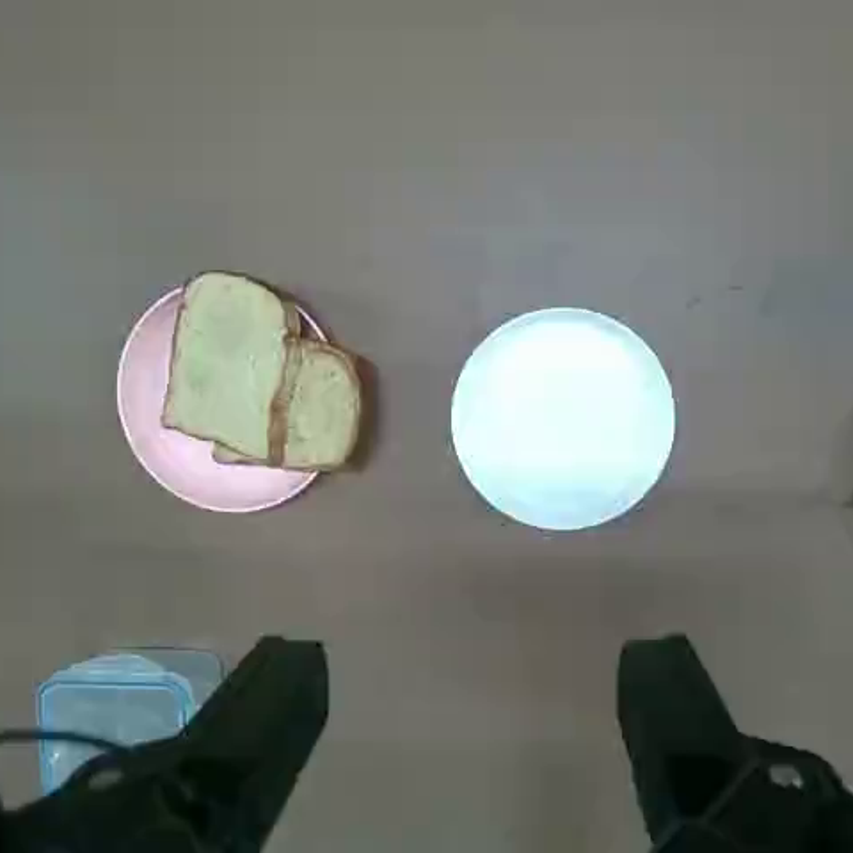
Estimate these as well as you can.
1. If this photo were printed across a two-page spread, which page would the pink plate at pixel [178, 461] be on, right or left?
left
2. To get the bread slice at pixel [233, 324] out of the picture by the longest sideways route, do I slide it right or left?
right
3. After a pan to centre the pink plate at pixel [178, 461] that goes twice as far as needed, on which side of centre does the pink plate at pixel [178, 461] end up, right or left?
right
